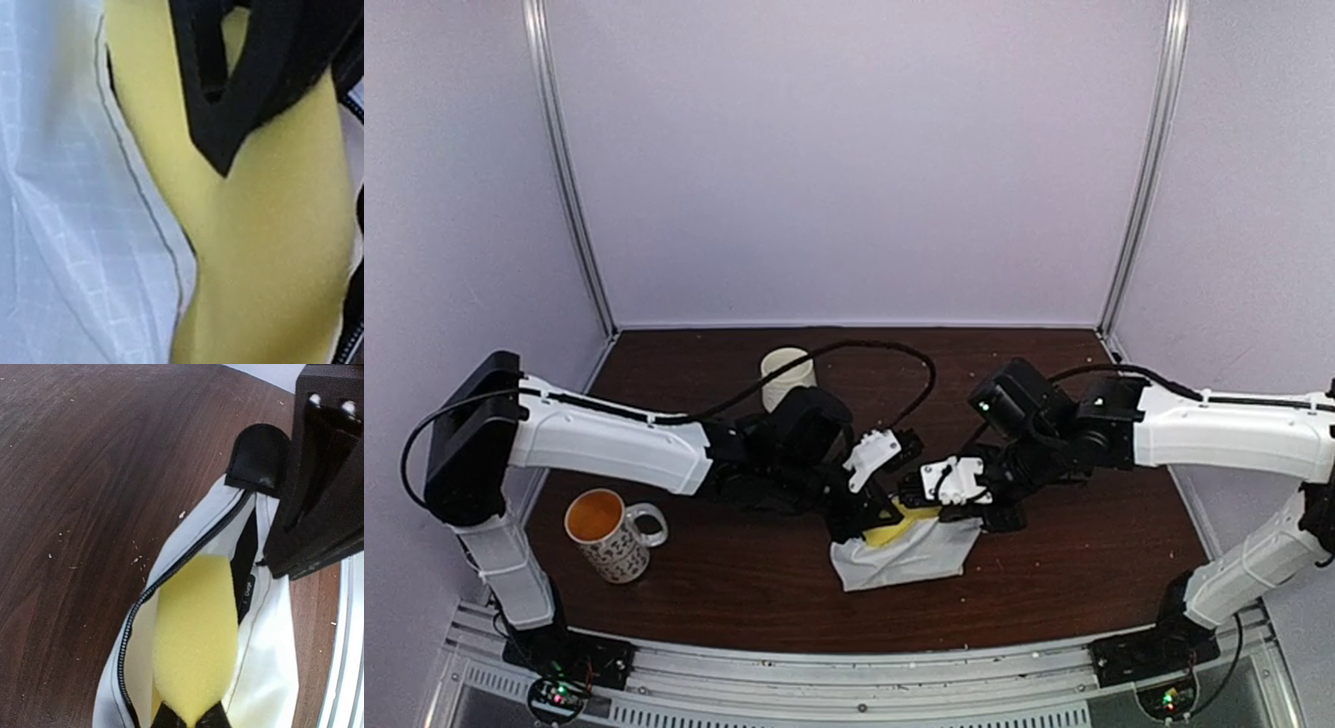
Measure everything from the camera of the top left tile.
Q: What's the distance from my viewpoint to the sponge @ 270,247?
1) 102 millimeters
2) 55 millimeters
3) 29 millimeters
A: 1
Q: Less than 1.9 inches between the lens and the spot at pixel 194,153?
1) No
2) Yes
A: 1
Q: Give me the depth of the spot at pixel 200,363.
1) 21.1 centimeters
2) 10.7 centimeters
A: 2
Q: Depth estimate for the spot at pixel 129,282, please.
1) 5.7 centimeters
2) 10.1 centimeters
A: 2
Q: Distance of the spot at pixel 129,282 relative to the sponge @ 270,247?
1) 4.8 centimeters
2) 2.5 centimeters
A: 2
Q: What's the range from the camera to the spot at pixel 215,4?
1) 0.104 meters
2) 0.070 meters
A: 1
